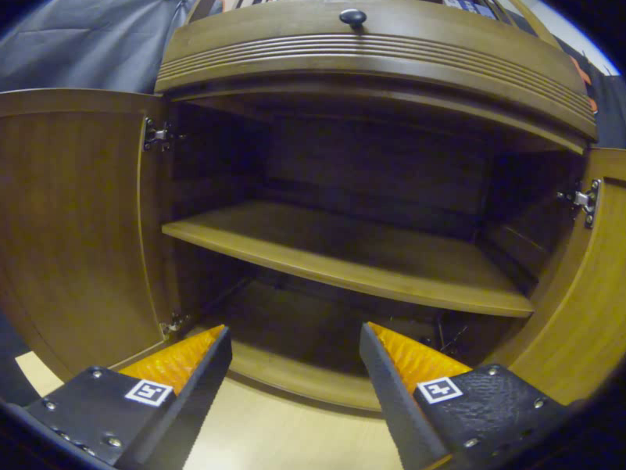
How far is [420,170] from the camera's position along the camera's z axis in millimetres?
431

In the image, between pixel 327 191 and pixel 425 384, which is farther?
pixel 327 191

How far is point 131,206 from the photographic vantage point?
0.251m

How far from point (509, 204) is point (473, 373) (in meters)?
0.385

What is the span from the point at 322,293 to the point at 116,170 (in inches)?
22.52

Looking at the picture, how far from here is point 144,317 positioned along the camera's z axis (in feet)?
1.034

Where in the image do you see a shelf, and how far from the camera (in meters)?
(340,256), 0.284 meters

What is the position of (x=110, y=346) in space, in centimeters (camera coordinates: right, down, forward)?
(-31.2, 20.4, 25.9)

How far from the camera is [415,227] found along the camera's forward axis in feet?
1.507

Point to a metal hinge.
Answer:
(581, 199)

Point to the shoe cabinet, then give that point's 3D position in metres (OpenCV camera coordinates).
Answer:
(373, 165), at (0.116, -0.148, 0.448)

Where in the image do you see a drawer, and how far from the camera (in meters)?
(373, 44), 0.150 meters

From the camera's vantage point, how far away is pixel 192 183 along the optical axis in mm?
330

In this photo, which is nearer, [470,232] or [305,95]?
[305,95]

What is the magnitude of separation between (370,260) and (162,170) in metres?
0.292

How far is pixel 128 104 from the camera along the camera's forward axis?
7.43 inches

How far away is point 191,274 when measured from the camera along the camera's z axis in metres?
0.395

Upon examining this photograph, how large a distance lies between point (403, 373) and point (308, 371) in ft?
1.348

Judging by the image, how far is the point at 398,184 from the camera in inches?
17.68

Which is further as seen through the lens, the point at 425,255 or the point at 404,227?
the point at 404,227

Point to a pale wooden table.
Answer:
[278,454]

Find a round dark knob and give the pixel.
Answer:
[352, 17]

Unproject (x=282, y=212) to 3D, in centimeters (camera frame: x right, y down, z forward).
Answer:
(-5.2, -4.4, 42.8)
